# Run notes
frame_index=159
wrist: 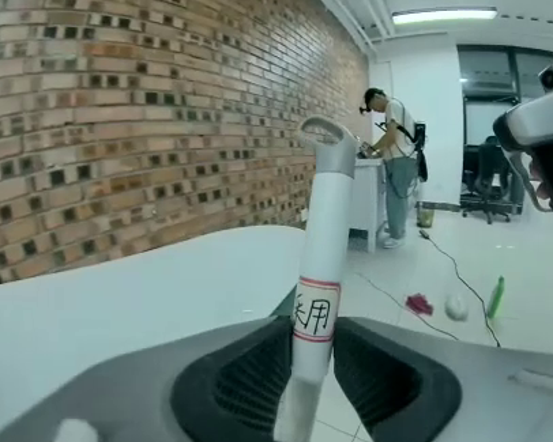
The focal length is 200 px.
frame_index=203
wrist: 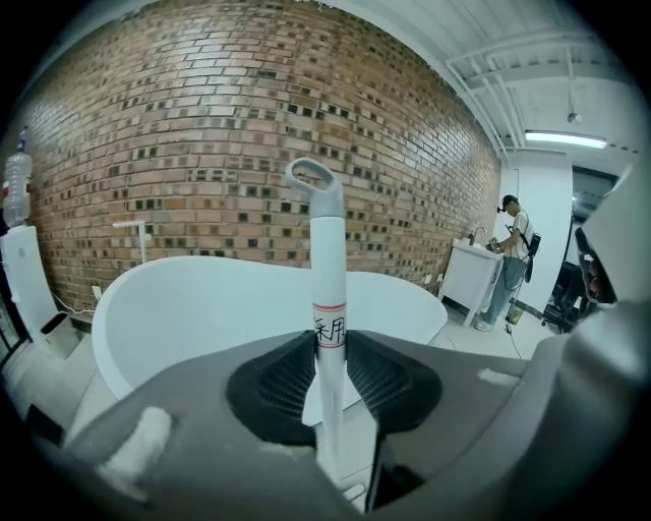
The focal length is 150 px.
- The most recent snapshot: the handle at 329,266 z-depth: 9 centimetres.
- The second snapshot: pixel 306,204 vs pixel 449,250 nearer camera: Pixel 306,204.
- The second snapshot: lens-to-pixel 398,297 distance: 74 centimetres.
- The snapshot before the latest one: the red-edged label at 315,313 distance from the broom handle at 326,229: 4 centimetres.
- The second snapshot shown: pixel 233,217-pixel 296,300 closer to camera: Pixel 233,217.
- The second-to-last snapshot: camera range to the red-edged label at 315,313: 10 centimetres.
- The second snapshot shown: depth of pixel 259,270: 67 centimetres.
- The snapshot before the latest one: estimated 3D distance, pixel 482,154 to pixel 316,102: 221 centimetres.
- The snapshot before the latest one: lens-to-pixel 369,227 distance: 161 centimetres.
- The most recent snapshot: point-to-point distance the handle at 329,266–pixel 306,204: 69 centimetres.
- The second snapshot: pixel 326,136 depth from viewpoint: 64 centimetres.
